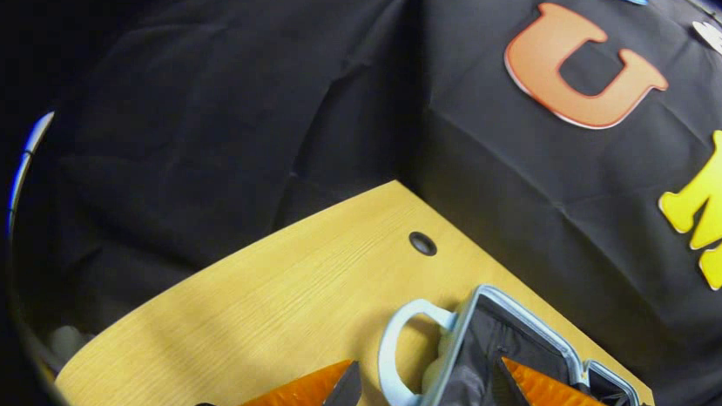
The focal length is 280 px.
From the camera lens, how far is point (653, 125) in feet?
0.891

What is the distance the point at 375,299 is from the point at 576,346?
18.28 inches

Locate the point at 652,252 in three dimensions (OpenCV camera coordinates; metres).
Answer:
(0.555, 0.079, 0.300)

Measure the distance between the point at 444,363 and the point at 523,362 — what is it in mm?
150

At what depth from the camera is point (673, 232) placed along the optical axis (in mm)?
267

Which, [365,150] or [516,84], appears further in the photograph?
[365,150]

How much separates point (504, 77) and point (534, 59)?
0.077m

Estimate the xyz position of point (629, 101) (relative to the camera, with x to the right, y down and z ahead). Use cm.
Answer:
(45.2, -25.4, 29.3)

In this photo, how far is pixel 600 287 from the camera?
0.378 meters

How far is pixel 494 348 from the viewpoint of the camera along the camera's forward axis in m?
0.229

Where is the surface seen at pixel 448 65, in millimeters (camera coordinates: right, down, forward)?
(138, -297, 438)

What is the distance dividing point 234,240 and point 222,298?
45.8 cm

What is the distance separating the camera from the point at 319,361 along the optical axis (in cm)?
18.6

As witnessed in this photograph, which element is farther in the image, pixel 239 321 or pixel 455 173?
pixel 455 173

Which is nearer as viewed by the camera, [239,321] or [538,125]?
[239,321]

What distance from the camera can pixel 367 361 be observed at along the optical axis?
20.4 cm

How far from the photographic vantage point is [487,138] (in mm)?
446

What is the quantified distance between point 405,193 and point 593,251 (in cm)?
39.6

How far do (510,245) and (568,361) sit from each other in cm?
28.0

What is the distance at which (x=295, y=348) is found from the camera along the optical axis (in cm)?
18.8

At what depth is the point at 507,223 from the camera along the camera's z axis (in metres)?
0.463
